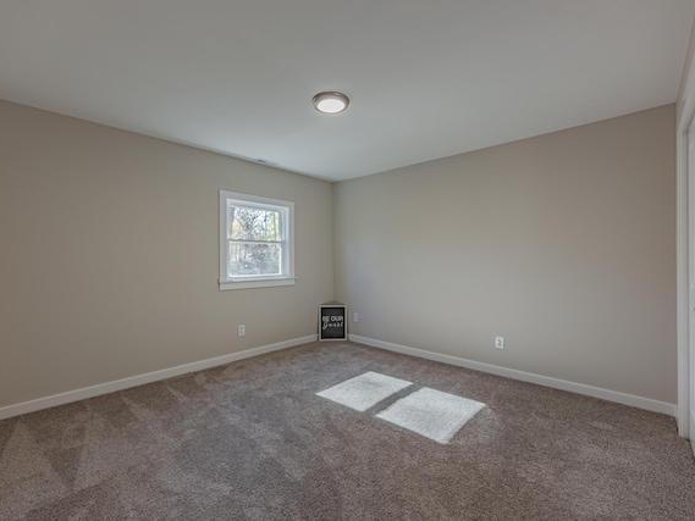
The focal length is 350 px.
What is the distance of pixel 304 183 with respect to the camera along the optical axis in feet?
16.2

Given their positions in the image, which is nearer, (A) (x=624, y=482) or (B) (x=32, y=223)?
(A) (x=624, y=482)

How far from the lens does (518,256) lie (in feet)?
11.6

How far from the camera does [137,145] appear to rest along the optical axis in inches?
132

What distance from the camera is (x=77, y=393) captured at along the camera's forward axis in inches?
117

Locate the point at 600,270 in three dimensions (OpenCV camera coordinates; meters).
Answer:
(2.21, 0.08, 3.06)

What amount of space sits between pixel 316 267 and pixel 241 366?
1807 millimetres

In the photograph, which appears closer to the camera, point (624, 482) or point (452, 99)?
point (624, 482)

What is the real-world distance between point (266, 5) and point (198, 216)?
2597 mm

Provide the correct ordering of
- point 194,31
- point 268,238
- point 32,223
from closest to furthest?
point 194,31, point 32,223, point 268,238

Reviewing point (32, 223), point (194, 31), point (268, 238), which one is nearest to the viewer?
point (194, 31)

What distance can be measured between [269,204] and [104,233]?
6.24ft

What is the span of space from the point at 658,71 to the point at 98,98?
12.9 feet

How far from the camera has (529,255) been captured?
3.46 m

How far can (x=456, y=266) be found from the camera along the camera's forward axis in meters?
4.00

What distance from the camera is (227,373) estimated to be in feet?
12.0

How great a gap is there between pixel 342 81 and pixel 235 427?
8.47 feet

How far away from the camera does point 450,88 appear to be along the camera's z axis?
249cm

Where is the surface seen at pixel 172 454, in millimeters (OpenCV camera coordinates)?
(-1102, 1225, 2174)

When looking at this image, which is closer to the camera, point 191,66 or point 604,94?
point 191,66

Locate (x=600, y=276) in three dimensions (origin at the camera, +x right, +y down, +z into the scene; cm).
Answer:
(221, 14, 306)

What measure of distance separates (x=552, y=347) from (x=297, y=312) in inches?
121

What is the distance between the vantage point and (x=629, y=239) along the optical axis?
2.91 metres
